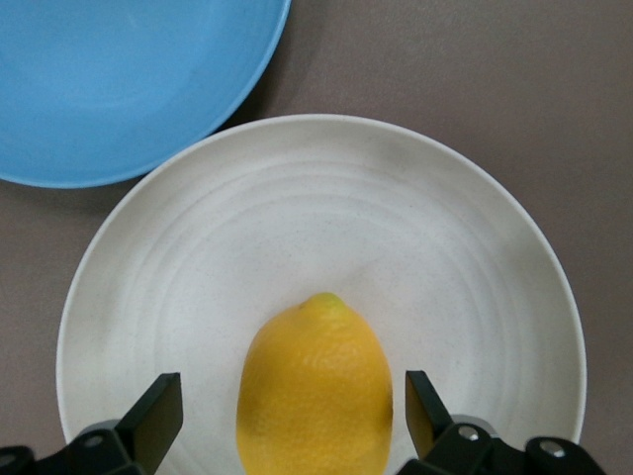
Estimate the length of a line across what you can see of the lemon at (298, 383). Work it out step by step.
Physical span ≈ 6.0 cm
Edges: (240, 383), (391, 383)
Apparent span = 391 - 240 = 151 px
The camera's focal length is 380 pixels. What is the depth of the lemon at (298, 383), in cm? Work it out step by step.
Distance from the camera = focal length · physical span / apparent span = 380 · 6.0 / 151 = 15.1 cm
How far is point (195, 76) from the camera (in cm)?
17.6
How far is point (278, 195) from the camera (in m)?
0.173
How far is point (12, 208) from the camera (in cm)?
19.4
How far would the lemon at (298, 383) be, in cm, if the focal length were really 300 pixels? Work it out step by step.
Distance from the camera = focal length · physical span / apparent span = 300 · 6.0 / 151 = 11.9 cm
